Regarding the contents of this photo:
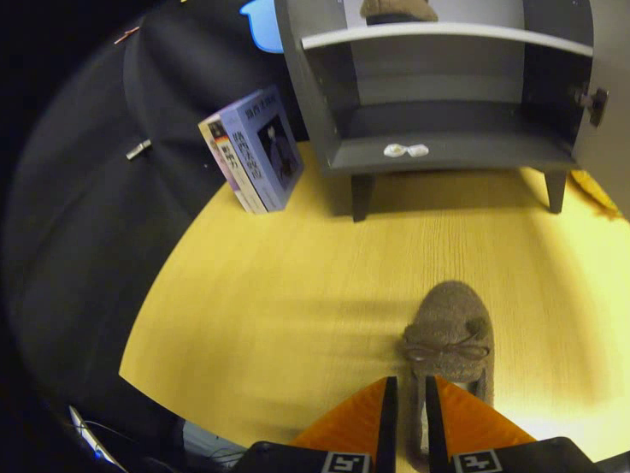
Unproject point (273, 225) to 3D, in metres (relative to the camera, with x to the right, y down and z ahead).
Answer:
(-0.078, -0.024, 0.524)

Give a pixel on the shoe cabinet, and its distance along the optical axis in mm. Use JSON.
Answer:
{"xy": [440, 73], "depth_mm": 441}

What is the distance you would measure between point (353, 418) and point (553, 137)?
47.7cm

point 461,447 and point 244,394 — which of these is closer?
point 461,447

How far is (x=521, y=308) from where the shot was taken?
252mm

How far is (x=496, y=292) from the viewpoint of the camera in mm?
280

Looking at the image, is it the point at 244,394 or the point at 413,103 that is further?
the point at 413,103

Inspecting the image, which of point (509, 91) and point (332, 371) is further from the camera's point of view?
point (509, 91)

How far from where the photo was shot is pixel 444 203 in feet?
1.400

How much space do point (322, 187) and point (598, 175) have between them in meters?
0.481

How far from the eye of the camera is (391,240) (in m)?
0.400

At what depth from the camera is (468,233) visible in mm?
363

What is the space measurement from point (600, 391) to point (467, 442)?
28.2 cm

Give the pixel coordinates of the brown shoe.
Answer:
(449,334)

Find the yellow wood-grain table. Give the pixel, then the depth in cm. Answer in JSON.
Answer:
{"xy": [269, 304], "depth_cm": 38.8}

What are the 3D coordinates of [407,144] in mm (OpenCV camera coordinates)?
(117, -148, 354)

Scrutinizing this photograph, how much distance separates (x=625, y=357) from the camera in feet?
0.453

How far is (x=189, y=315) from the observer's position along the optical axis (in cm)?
43.1

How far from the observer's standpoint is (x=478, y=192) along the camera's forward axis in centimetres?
42.2

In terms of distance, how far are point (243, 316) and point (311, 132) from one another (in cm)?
29.8
